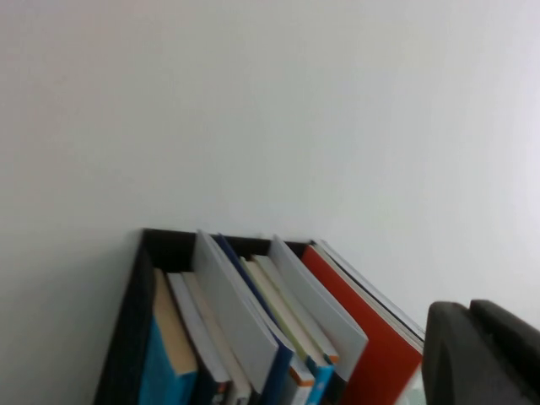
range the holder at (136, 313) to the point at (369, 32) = 39.4 cm
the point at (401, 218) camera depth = 71.1 cm
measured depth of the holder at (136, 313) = 54.9 cm
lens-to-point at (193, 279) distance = 56.1 cm
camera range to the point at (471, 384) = 8.0 cm
